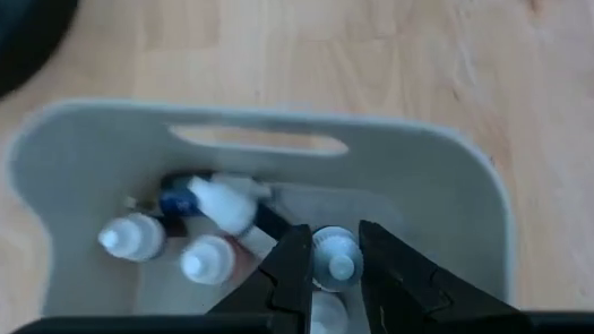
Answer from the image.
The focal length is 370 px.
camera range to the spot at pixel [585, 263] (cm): 15
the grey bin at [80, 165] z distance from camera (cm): 12
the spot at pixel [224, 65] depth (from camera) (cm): 19
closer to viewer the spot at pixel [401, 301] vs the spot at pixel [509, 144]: spot at pixel [401, 301]
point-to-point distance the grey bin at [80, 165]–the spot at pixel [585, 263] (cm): 20
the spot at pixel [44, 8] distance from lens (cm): 19
